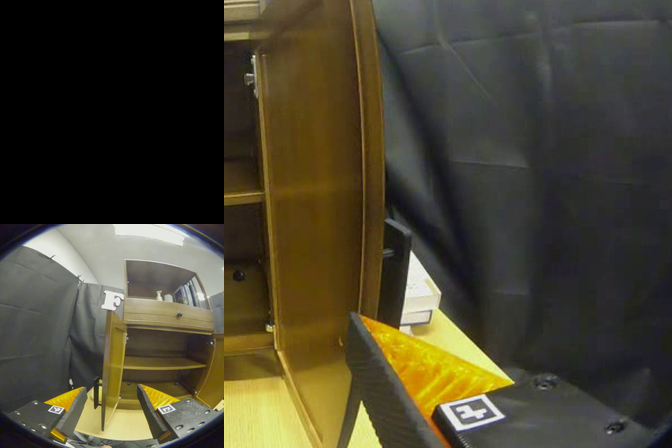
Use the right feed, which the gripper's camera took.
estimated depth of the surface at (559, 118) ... 0.79 metres.
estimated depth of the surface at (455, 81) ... 0.98 metres.
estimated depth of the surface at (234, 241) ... 0.60 metres.
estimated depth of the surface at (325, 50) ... 0.16 metres.
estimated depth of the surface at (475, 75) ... 0.93 metres.
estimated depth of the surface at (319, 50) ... 0.17 metres.
